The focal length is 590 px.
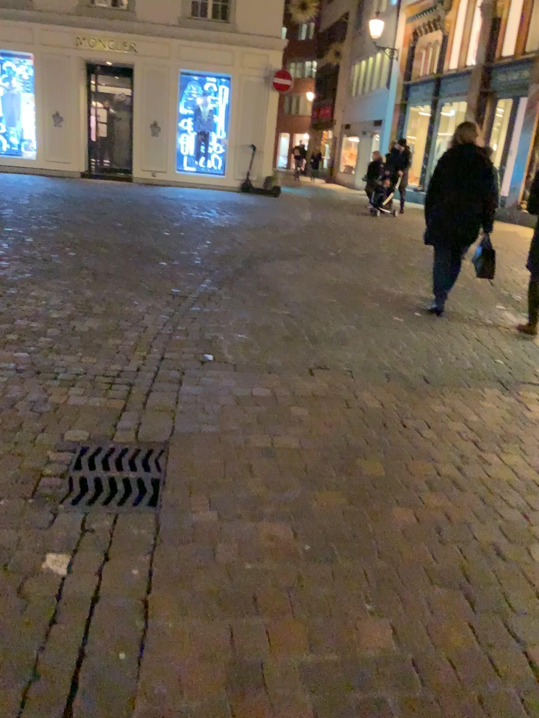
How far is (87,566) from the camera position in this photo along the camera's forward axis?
1899 mm

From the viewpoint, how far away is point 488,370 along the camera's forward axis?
157 inches

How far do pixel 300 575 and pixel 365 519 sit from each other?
1.36 ft

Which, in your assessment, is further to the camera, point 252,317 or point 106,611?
point 252,317

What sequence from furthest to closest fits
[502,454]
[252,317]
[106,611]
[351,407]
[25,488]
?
[252,317], [351,407], [502,454], [25,488], [106,611]

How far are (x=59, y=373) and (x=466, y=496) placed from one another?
7.31 ft

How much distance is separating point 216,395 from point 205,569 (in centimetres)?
138

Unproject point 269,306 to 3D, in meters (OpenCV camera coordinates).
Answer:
(0.01, -0.38, 4.98)

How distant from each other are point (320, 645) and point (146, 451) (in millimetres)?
1258

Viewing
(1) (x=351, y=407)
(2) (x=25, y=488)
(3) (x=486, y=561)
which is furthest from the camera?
(1) (x=351, y=407)

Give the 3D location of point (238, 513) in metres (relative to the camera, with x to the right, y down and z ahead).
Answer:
(-0.11, 0.61, 2.23)

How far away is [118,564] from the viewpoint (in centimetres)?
192

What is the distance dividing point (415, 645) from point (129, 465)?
136cm

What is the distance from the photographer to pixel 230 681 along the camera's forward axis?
152 centimetres

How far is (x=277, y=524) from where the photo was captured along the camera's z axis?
7.12 ft

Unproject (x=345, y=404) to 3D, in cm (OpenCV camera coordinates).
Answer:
(42, 29, 324)

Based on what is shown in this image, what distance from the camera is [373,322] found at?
4820 millimetres

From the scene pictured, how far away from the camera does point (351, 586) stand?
6.16ft

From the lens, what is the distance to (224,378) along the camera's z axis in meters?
3.44

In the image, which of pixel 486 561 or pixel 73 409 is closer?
pixel 486 561

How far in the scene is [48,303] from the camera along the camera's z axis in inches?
179

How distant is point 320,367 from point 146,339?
1.18 m
